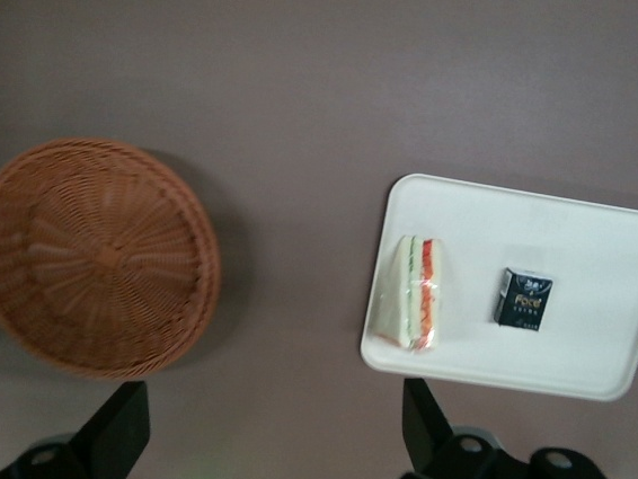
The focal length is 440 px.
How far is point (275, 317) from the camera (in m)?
0.585
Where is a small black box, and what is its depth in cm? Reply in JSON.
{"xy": [522, 299], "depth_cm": 55.5}
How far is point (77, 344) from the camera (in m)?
0.555
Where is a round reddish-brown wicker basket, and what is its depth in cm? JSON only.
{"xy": [92, 257], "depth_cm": 55.1}
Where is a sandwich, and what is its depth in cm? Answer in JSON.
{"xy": [418, 294], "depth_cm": 55.3}
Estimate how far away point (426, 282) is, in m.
0.552
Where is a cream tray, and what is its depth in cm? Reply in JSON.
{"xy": [600, 353], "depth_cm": 60.1}
